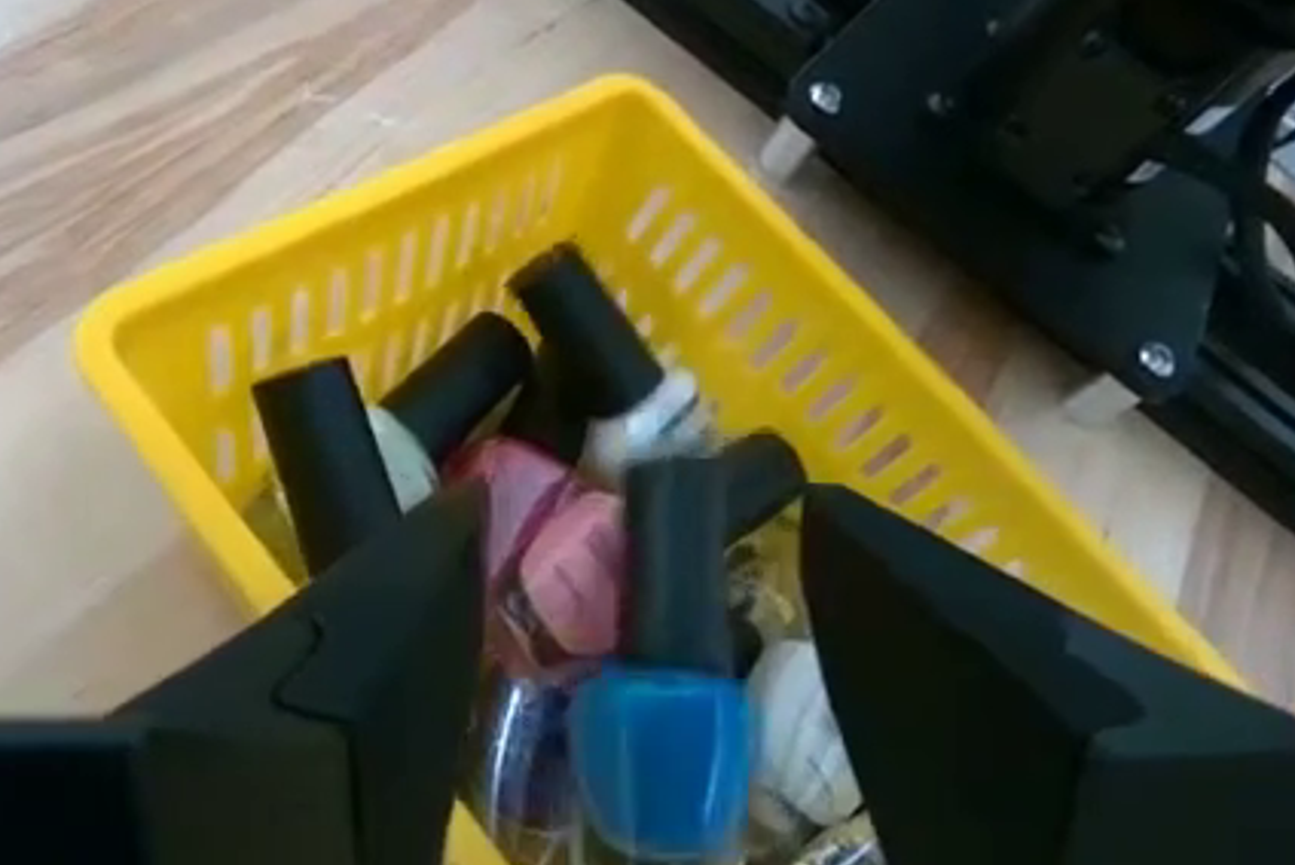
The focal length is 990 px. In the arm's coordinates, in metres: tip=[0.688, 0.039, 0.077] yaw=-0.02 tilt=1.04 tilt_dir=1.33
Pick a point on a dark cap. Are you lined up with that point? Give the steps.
Dark cap: at (673, 570)
Going straight down, the gripper lands at: (528, 644)
Error right in the picture: about 0.014 m
Error up in the picture: about 0.004 m
Picture right, in the arm's axes = (cos(yaw), sin(yaw)) = (cos(-0.02), sin(-0.02)) = (1.000, -0.020)
Picture up, in the arm's axes = (-sin(yaw), cos(yaw)) = (0.020, 1.000)
Move = error right * picture right + error up * picture up = 0.014 * (1.000, -0.020) + 0.004 * (0.020, 1.000) = (0.014, 0.004) m
Goal = tip + move = (0.688, 0.039) + (0.014, 0.004) = (0.702, 0.043) m
Distance to move = sqrt(0.014^2 + 0.004^2) = 0.015 m
Lined up (within 0.02 m)? 0.015 < 0.02, so yes
